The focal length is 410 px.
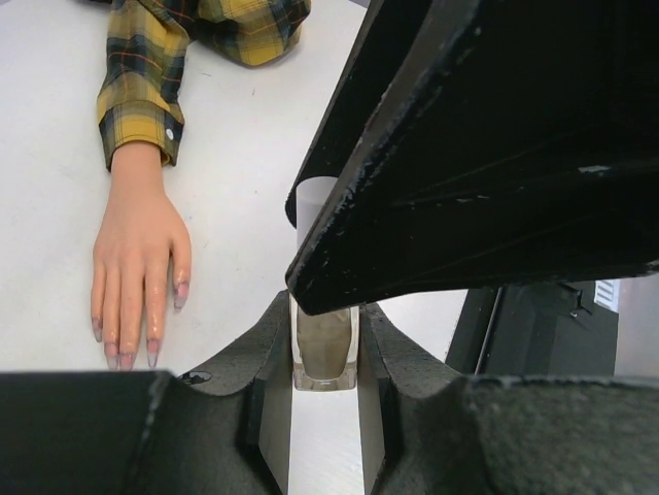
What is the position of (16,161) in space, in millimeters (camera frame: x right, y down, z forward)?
(-336, -98, 425)

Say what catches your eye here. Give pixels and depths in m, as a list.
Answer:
- small beige bottle [324,363]: 0.120 m

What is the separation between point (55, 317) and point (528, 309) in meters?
0.467

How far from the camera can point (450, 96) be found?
66 millimetres

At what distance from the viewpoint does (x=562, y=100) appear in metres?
0.068

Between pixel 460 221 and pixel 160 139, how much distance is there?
1.365 feet

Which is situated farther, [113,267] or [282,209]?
[282,209]

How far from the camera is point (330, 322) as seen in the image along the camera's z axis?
4.52 inches

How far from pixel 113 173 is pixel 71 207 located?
0.196 ft

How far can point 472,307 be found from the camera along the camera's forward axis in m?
0.429

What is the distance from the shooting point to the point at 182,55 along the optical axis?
1.679ft

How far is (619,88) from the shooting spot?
0.067 metres

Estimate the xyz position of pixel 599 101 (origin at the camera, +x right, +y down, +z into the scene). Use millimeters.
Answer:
(46, -26, 69)

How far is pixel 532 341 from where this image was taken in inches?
16.39

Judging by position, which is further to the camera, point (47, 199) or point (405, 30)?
point (47, 199)

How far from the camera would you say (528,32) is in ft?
0.197

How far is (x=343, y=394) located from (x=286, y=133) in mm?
317

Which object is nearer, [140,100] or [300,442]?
[300,442]
